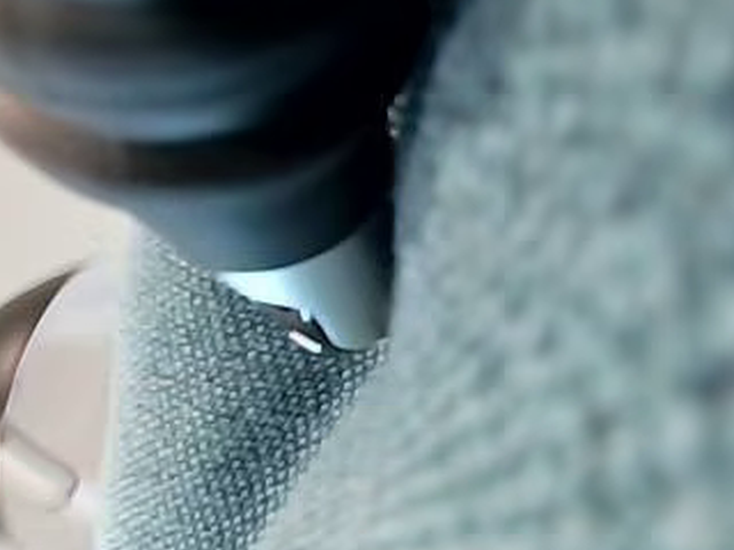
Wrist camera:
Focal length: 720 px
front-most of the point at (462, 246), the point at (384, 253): the point at (462, 246)
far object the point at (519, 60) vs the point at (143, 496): the point at (143, 496)
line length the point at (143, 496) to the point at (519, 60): 9.7 cm
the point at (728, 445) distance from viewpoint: 4.9 cm
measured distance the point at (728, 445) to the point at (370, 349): 6.2 cm
